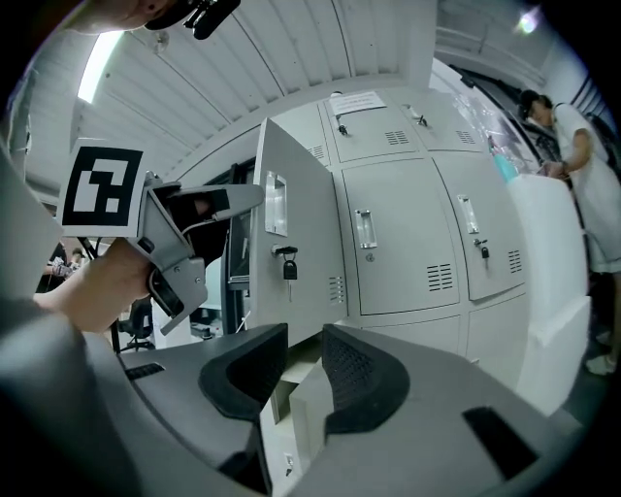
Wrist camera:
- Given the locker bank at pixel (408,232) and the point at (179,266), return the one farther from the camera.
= locker bank at pixel (408,232)
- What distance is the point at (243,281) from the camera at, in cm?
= 133.5
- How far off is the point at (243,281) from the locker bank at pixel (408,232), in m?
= 1.377
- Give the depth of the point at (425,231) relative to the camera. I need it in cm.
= 31.2
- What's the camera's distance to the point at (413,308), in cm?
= 29.6
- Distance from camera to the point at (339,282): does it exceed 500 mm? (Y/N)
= N.
